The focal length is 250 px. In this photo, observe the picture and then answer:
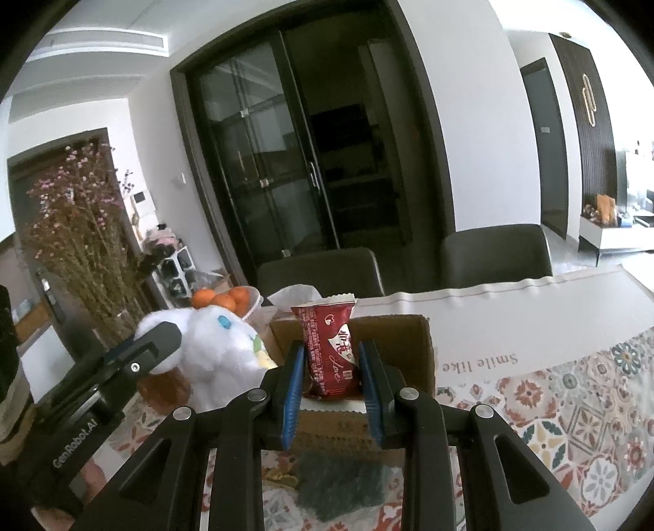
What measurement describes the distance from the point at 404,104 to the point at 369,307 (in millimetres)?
1311

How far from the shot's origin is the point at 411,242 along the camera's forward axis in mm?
1617

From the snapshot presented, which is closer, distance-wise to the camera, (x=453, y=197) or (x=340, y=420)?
(x=340, y=420)

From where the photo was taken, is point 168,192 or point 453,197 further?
point 168,192

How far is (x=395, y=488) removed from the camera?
232 millimetres

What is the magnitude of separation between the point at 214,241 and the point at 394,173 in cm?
132.0

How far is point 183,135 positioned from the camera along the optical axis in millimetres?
1316

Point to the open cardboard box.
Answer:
(413, 347)

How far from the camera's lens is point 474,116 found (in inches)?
37.28

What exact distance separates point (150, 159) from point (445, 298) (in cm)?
214.3

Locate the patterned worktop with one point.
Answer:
(581,400)

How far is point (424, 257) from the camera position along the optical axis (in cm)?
164.0

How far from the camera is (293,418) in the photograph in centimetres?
7.9

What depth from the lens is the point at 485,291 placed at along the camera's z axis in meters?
0.53

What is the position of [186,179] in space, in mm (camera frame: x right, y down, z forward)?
(-1025, -724, 1473)

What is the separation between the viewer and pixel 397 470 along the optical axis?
25.4 centimetres

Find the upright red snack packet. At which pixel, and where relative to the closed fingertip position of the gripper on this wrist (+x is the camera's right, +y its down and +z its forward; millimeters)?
(329, 347), offset (-2, -7, -18)

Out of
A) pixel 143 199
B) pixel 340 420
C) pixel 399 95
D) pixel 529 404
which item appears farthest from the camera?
pixel 143 199

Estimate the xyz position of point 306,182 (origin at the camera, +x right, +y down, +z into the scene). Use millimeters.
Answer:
(-150, -606, 1456)

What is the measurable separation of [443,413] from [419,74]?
56.81 inches
